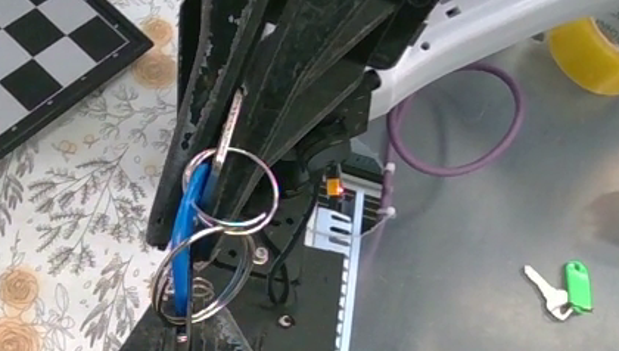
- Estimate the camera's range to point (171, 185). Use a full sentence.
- Along the camera's viewing axis, point (171, 185) is 12.7 centimetres out.
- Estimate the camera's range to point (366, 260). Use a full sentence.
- Along the camera's viewing axis, point (366, 260) is 52.9 centimetres out.
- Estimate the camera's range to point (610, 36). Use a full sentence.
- Along the camera's viewing axis, point (610, 36) is 70.5 centimetres out.
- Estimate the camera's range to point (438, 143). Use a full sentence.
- Along the camera's viewing axis, point (438, 143) is 61.4 centimetres out.
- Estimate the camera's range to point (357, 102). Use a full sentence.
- Along the camera's viewing axis, point (357, 102) is 39.5 centimetres out.
